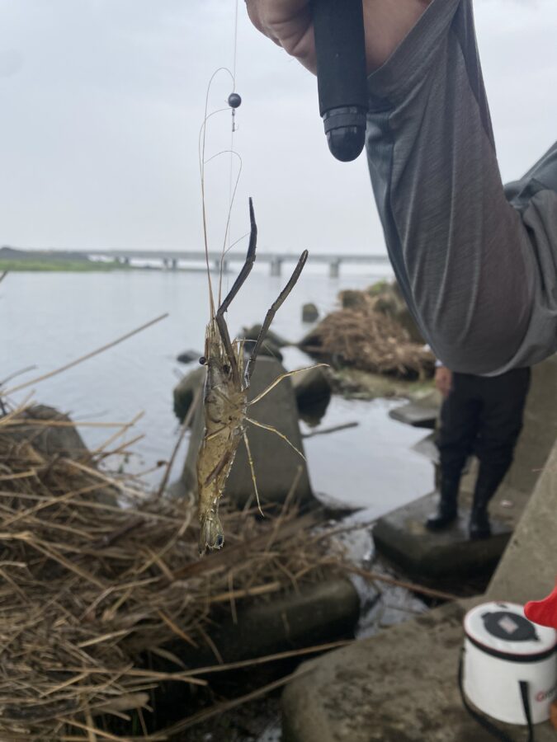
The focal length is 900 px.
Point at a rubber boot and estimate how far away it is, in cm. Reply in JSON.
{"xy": [483, 500], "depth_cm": 389.5}
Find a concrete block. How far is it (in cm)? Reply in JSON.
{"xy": [261, 443], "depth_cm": 408.1}
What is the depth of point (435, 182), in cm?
180.7
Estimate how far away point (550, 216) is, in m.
1.939
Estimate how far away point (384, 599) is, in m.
3.606
